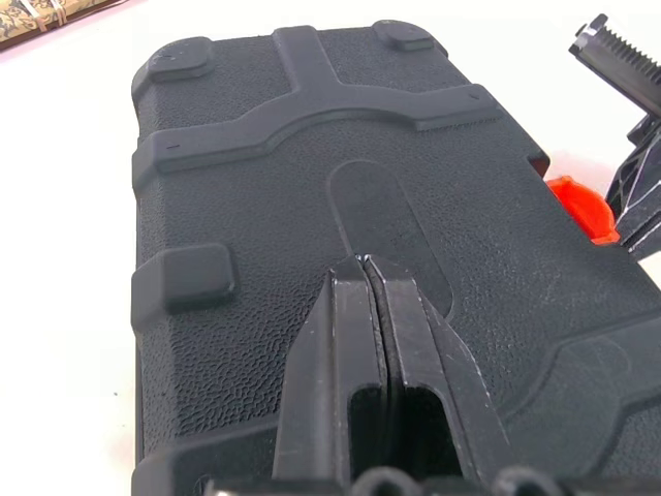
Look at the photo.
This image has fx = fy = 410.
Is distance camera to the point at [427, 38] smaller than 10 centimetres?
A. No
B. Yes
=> A
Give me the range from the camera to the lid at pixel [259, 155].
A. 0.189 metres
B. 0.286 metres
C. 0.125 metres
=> C
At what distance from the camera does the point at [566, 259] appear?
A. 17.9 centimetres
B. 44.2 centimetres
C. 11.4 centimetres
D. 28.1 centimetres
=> C
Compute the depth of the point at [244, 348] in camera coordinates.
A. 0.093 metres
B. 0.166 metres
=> A
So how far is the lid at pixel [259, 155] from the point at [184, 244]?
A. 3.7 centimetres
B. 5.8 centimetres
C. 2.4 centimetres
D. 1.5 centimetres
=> A
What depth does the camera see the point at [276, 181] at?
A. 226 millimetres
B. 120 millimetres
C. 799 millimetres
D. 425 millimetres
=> B
